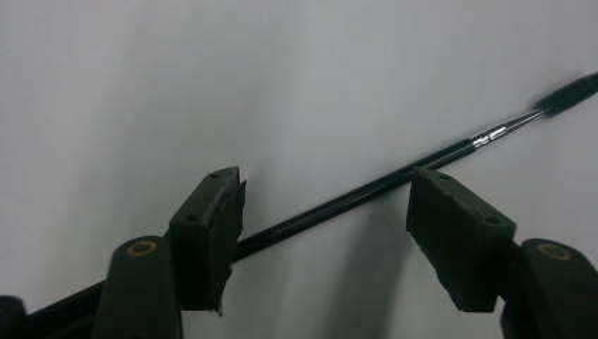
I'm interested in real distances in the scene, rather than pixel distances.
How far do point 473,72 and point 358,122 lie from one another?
50mm

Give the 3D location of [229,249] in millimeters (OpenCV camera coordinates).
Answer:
(-19, 21, 81)

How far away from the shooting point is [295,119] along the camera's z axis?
117 millimetres

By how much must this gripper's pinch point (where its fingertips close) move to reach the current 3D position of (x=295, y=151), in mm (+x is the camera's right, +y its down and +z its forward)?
(-11, -14, 2)

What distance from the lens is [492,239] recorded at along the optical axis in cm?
6.3

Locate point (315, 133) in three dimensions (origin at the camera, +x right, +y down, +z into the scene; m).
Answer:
(0.006, -0.014, 0.117)

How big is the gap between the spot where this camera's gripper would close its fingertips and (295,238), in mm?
21

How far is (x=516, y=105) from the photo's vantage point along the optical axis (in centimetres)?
11.8

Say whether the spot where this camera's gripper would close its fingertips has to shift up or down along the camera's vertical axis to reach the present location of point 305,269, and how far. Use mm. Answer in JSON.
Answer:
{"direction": "down", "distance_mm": 28}

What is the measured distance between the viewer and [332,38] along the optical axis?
12.2cm

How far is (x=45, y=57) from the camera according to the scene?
0.121m

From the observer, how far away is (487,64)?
4.73 inches

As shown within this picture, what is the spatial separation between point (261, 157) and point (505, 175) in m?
0.092

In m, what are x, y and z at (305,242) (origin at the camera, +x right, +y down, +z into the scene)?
(0.002, 0.026, 0.112)

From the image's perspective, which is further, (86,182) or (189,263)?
(86,182)

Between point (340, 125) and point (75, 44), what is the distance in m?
0.111

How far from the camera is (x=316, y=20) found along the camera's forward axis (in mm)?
123

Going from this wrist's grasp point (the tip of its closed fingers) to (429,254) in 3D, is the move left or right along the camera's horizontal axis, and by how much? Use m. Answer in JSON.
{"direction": "right", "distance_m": 0.025}

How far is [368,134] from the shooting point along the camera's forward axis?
117 millimetres

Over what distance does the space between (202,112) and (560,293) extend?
4.46 inches

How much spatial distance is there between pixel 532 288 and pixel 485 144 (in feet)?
0.249

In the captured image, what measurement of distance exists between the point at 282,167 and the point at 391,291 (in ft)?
0.195

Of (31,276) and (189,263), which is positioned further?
(31,276)

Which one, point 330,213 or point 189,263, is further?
point 330,213

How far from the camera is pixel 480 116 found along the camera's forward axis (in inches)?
4.62
